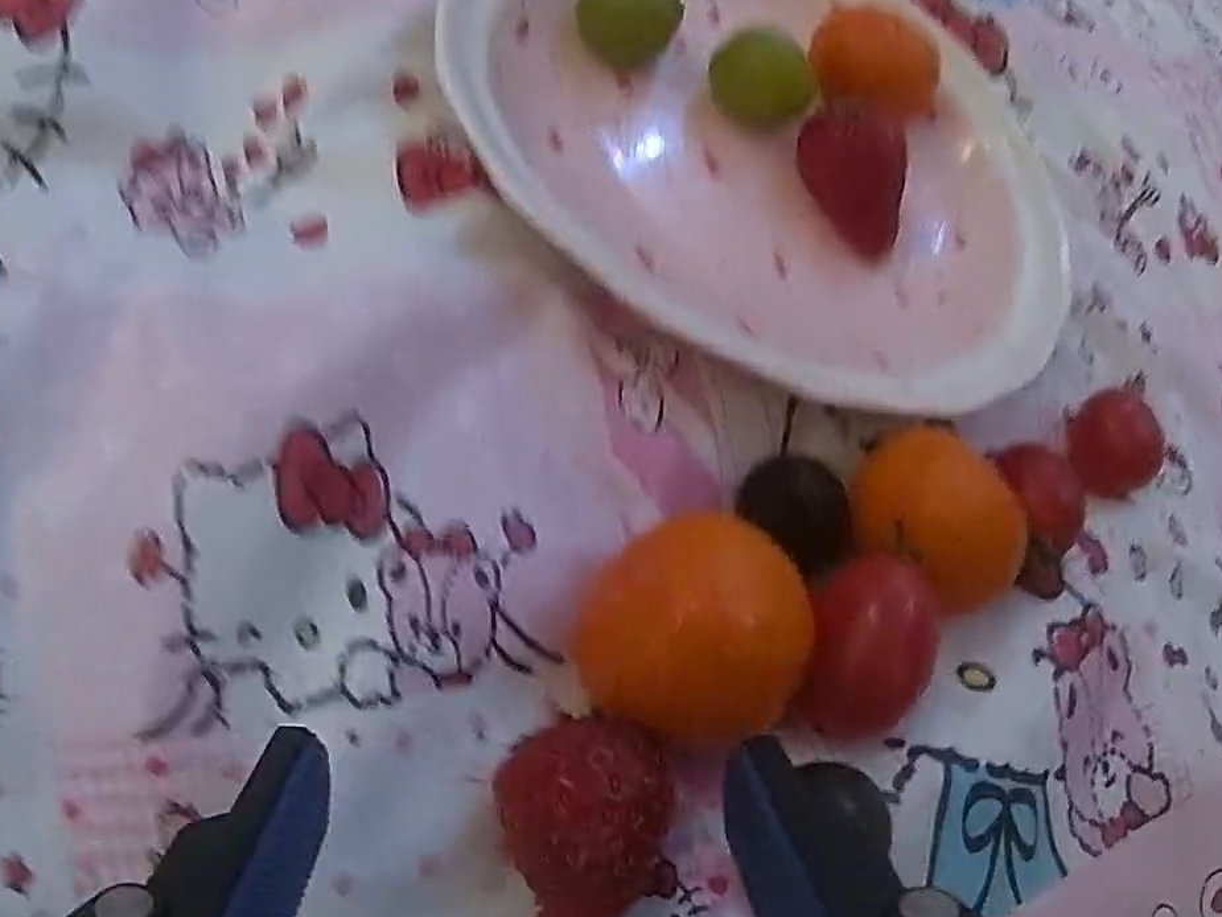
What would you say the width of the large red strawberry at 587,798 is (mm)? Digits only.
28
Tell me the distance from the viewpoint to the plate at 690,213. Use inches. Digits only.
7.9
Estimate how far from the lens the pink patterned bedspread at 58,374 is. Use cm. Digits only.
13.3
